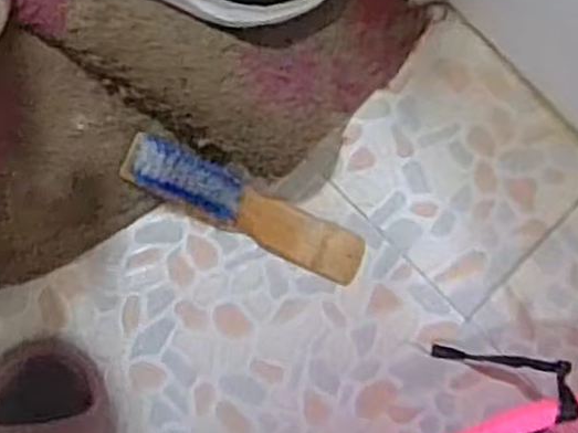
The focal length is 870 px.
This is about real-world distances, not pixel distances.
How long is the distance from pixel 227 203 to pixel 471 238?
22.0cm

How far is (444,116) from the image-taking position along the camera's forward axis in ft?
2.51

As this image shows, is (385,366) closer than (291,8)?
No

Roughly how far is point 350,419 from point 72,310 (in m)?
0.25

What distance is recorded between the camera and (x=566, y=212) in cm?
78.0

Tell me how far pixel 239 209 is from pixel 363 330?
0.15 metres

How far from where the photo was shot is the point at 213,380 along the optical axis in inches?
28.82

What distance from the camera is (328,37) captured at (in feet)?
2.42

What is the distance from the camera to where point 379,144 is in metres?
0.76

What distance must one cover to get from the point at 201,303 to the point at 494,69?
32.1cm

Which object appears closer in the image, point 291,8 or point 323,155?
point 291,8

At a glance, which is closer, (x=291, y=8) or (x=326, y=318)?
(x=291, y=8)

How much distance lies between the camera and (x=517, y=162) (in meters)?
0.79

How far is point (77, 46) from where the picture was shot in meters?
0.66

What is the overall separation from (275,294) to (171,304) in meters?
0.09

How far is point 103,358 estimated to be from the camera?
71.1 cm

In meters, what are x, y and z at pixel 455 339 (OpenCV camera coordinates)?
(0.138, 0.103, 0.771)

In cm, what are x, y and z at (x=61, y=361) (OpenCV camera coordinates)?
(-17.7, 11.3, 67.1)

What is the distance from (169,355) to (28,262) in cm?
13.9

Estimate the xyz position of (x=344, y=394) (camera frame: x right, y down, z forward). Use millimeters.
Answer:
(44, 148, 753)

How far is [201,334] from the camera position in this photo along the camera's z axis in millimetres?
727
